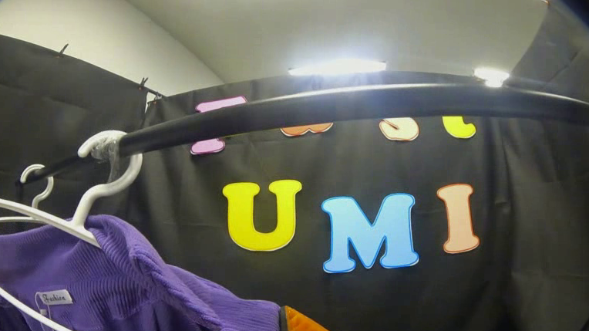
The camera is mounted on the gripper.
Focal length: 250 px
* **pixel (262,240) camera depth (mm):** 1032
* **pixel (413,237) depth value (mm):** 908
* **viewer distance to pixel (179,78) (mm):** 1981
* **pixel (173,163)–pixel (237,248) distance (mm):** 616
* **pixel (350,224)–pixel (262,240) distance (mm):** 392
* **pixel (173,163) camera depth (mm):** 1212
